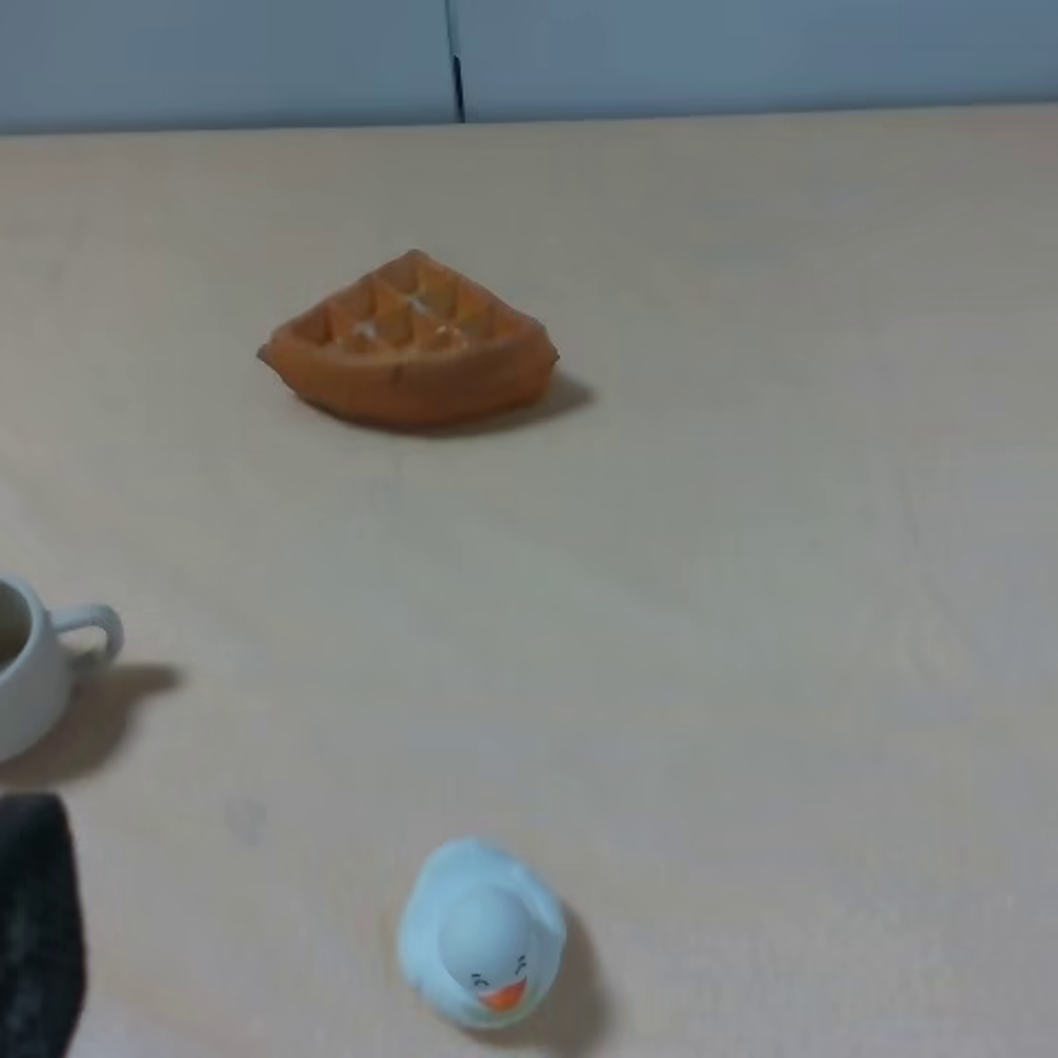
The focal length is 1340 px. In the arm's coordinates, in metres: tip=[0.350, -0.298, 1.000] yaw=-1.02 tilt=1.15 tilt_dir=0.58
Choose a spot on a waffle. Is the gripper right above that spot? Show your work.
Waffle: pixel (413, 347)
Spot straight below the gripper: below the image
Offset right in the image ≈ -0.057 m
Offset up in the image ≈ 0.335 m
Image right, in the arm's axes = (cos(yaw), sin(yaw)) = (cos(-1.02), sin(-1.02)) = (0.523, -0.852)
Image up, in the arm's axes = (-sin(yaw), cos(yaw)) = (0.852, 0.523)
Move = offset right × image right + offset up × image up = -0.057 × (0.523, -0.852) + 0.335 × (0.852, 0.523) = (0.256, 0.224) m
Target = tip + move = (0.350, -0.298) + (0.256, 0.224) = (0.606, -0.074) m
Distance to move = √(0.256² + 0.224²) = 0.340 m
Lined up (within 0.02 m)? 0.340 ≥ 0.02, so no
